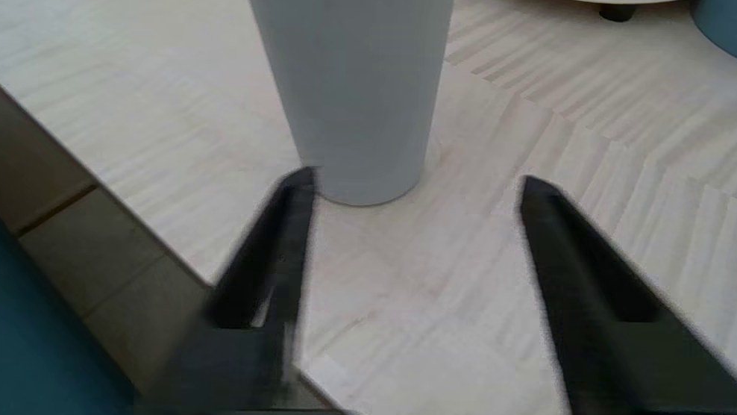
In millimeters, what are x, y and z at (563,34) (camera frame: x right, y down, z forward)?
(127, -112, 312)

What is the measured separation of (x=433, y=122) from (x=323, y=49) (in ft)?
0.378

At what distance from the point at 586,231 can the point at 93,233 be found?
131.8cm

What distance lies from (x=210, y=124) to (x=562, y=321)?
8.55 inches

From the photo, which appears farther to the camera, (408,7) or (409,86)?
(409,86)

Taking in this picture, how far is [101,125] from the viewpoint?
26.1 centimetres

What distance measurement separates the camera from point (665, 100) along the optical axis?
0.874ft

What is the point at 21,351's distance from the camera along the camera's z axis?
0.489 meters

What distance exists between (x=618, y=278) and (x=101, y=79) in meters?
0.299

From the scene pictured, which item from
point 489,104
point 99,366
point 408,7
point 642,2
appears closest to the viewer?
point 408,7

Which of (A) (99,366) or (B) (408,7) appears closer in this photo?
(B) (408,7)

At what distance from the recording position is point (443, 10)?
0.159 meters

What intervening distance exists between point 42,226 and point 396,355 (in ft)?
4.385

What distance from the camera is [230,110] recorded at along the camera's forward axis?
26.9 centimetres

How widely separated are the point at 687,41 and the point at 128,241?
1.193 metres

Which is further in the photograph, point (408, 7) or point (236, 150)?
point (236, 150)

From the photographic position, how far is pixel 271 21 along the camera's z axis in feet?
0.505

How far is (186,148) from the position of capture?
24.8cm

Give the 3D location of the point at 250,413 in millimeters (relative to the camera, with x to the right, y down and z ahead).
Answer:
(-15, 27, 64)

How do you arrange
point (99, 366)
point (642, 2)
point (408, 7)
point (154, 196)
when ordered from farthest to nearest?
point (99, 366) > point (642, 2) > point (154, 196) > point (408, 7)

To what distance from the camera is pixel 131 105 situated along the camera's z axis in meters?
0.272

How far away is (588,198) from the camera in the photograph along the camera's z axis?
221 mm

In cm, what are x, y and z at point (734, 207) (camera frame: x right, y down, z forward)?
(16.5, 0.0, 21.5)
